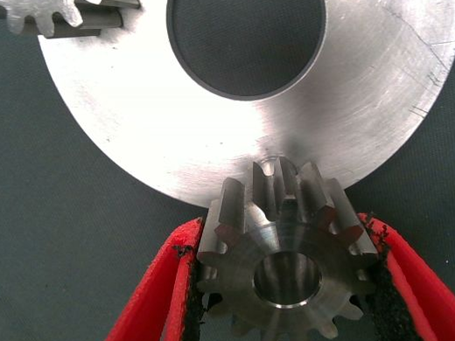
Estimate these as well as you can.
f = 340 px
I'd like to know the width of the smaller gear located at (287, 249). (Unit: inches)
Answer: Roughly 1.5 in.
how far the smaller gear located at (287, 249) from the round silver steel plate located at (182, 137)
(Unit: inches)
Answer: Roughly 2.4 in in a straight line.
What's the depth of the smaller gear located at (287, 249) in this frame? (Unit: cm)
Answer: That's 7.4 cm.
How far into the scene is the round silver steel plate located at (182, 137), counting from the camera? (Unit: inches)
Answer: The round silver steel plate located at (182, 137) sits about 4.7 in away.
